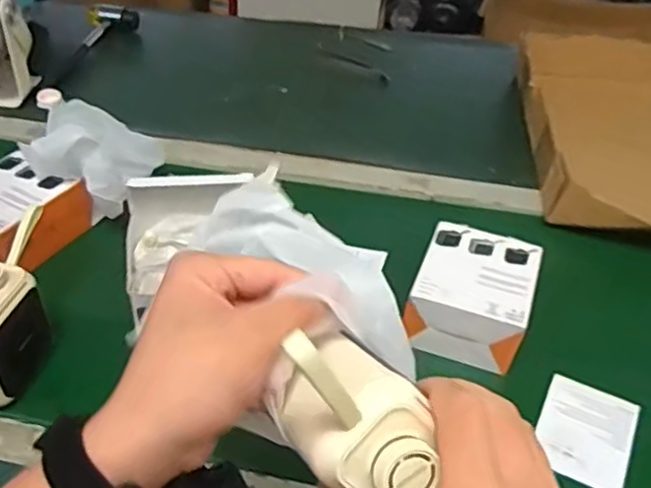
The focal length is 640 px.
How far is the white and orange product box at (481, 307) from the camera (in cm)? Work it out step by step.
Opposite edges: (491, 232), (452, 360)
True span: about 12.3 cm
Span in the image = sqrt((491 - 452)^2 + (360 - 232)^2) = 134 px
Distance = focal length * true span / span in the image = 640 * 12.3 / 134 = 58.7 cm
